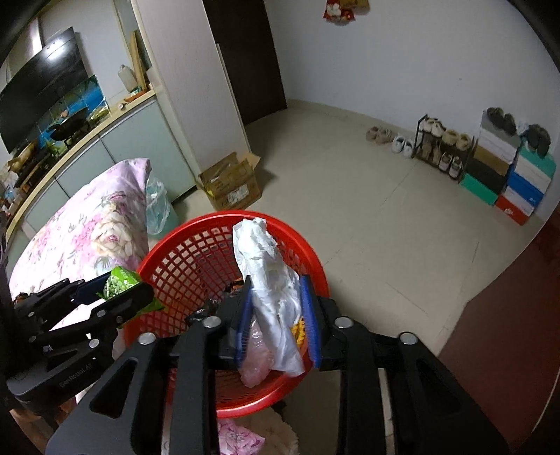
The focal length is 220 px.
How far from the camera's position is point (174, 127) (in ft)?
3.179

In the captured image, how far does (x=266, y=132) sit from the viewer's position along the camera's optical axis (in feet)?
5.890

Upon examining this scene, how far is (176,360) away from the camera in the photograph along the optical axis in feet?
0.205

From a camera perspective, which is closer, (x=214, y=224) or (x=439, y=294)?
(x=214, y=224)

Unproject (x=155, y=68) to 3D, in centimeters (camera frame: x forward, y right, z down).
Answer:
(61.8, -53.0, -69.9)

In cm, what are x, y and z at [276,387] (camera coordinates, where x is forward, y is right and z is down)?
(11.6, -0.1, 10.6)

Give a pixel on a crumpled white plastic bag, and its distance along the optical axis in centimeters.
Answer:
(273,280), 10.6 centimeters

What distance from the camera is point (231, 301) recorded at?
92 millimetres

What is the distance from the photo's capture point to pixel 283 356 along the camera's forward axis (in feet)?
0.303

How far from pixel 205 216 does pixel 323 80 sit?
201.3 cm

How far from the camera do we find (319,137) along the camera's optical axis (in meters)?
1.585

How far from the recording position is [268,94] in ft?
6.381

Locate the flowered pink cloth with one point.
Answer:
(88, 227)

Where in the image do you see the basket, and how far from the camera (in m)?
(165,258), 0.230 m

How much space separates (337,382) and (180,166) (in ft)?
4.627

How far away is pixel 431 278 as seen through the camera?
74.6 centimetres

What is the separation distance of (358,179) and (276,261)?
1.227m

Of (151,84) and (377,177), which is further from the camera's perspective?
(377,177)

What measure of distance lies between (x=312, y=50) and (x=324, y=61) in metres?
0.163

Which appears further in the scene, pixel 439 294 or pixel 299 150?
pixel 299 150
